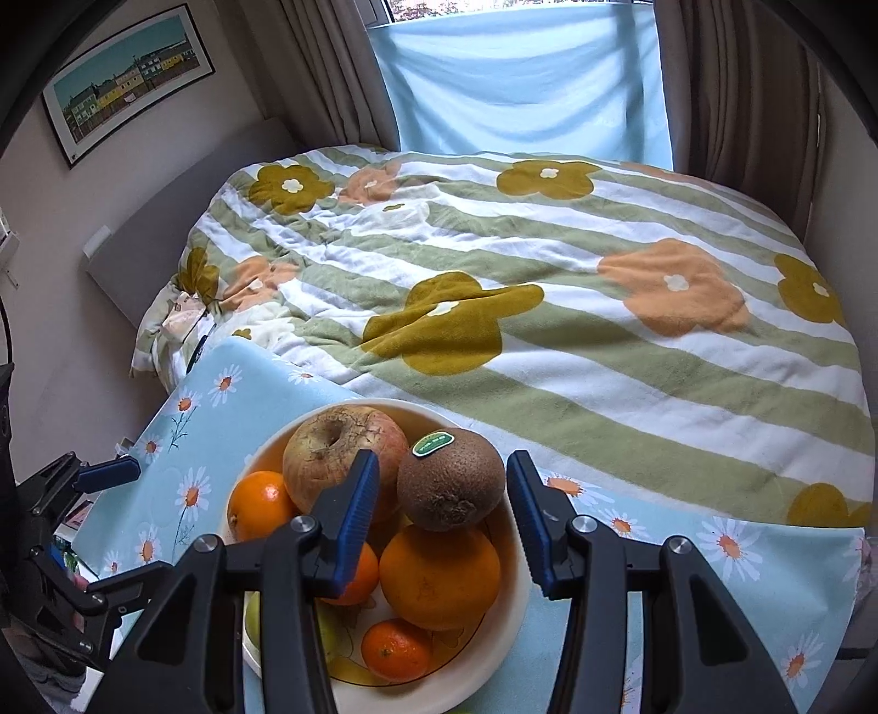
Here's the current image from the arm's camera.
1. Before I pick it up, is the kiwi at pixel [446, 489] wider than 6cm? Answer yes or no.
No
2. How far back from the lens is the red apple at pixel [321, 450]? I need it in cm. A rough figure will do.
16cm
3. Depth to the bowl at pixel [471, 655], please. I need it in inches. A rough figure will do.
5in
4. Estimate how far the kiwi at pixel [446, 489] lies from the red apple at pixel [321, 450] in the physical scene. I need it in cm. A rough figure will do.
7cm
